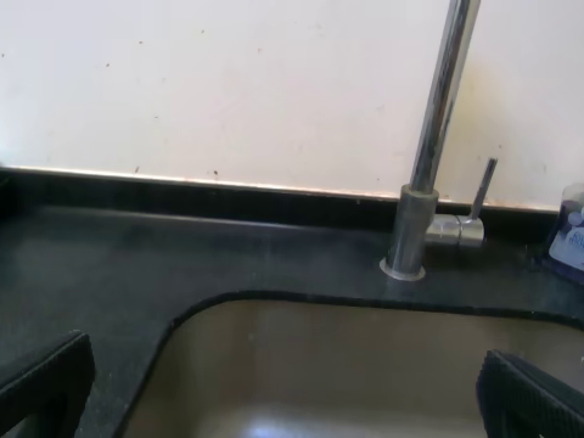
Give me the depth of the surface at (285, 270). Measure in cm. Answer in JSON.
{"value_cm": 40.4}
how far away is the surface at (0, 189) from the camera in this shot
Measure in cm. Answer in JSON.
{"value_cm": 44.8}
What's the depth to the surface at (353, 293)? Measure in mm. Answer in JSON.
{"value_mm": 375}
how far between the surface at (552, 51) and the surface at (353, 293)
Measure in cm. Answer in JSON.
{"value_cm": 32.8}
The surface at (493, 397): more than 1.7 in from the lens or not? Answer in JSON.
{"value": true}
